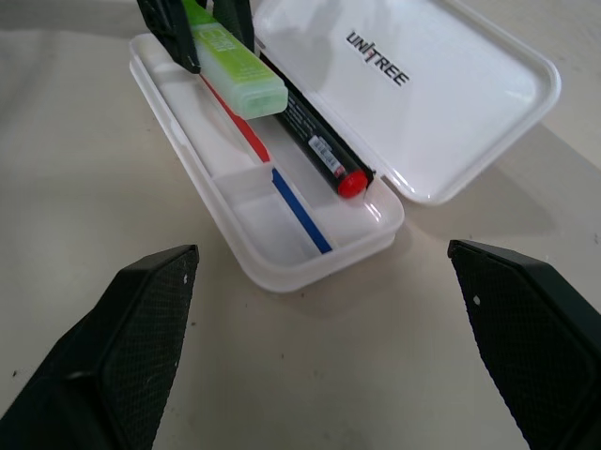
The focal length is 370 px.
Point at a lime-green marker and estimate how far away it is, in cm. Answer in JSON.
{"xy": [247, 84], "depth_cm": 17.7}
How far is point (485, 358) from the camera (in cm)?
8.4
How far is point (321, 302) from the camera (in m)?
0.172
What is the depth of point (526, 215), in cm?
22.4
